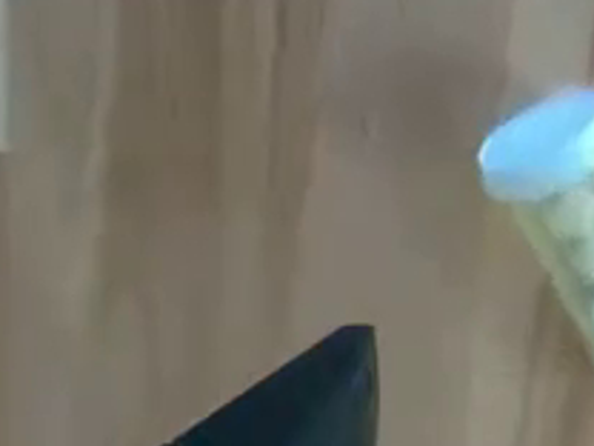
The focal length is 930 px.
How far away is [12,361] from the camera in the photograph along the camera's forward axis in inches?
7.36

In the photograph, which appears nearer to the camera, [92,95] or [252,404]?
[252,404]

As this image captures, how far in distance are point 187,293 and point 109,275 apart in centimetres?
1.4

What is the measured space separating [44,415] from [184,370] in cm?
2.7

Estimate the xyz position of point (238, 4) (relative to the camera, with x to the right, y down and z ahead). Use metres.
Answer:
(-0.010, -0.039, 0.172)

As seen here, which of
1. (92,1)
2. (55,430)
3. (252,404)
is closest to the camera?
(252,404)

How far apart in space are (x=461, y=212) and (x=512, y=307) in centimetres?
2.4

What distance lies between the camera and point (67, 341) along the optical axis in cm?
18.7

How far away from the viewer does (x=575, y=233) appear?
179 millimetres

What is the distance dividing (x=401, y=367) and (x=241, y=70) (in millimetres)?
68

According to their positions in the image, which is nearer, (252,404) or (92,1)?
(252,404)

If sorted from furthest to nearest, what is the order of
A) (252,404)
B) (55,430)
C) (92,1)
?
(55,430) > (92,1) > (252,404)

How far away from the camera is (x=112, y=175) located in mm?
179

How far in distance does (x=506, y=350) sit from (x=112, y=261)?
80 mm

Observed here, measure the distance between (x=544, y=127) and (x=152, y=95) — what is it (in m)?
0.07

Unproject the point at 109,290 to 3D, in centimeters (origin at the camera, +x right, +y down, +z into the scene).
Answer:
(-3.3, 1.2, 18.4)

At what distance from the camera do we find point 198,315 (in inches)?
7.34

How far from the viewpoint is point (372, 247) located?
18.5cm

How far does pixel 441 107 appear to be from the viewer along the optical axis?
0.585 ft

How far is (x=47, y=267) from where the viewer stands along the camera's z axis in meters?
0.18

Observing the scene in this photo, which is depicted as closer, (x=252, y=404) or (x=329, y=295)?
(x=252, y=404)

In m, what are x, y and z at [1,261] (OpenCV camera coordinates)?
(-0.052, 0.007, 0.182)

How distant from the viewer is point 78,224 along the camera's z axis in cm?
18.1
